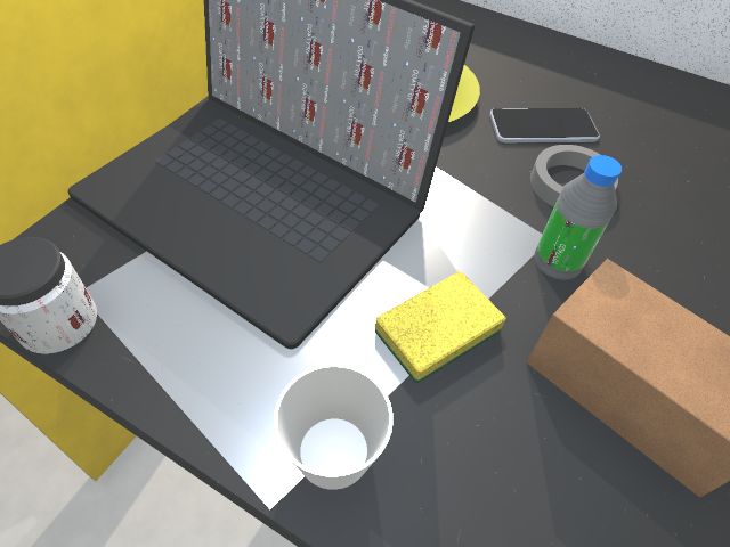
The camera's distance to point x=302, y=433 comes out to 487 mm.
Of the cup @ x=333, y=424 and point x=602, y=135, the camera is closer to the cup @ x=333, y=424.
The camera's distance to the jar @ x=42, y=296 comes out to 481 mm.
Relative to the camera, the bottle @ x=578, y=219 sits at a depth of 548 mm.
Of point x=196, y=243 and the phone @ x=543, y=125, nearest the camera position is point x=196, y=243.
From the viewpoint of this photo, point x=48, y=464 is 1319 mm away.
